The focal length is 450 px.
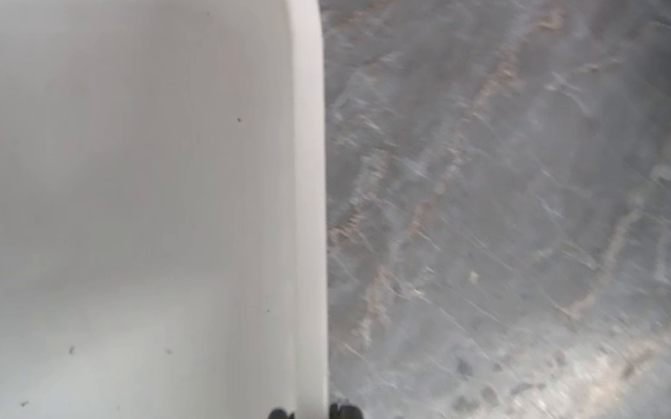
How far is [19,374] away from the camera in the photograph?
13.8 cm

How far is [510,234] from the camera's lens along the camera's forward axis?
0.17 meters

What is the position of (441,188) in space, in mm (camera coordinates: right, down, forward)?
(38, -7, 164)

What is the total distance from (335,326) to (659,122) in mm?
139

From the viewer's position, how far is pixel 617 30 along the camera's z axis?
169 mm

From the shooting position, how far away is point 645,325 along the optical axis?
0.572 ft

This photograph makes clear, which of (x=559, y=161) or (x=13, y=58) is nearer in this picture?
(x=13, y=58)

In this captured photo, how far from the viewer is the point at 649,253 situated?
0.17 metres

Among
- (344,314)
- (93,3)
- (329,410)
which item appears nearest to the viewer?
(329,410)

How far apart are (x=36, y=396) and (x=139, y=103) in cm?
9.3

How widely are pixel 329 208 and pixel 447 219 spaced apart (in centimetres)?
4.3

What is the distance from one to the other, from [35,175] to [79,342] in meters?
0.05

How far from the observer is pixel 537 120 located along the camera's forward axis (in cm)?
16.7

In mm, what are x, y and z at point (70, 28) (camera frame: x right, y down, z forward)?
(-84, -53, 133)

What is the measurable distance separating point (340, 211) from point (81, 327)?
0.303ft

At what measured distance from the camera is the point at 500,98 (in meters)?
0.17

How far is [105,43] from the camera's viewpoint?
13.5 centimetres

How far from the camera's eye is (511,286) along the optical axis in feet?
0.55

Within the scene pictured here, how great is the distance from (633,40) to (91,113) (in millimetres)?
193

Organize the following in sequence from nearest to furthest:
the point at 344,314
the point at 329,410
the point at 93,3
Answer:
the point at 329,410 < the point at 93,3 < the point at 344,314

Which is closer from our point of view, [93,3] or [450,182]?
[93,3]

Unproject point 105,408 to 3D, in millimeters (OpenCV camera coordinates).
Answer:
(-74, 59, 142)

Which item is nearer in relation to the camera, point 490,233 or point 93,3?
point 93,3
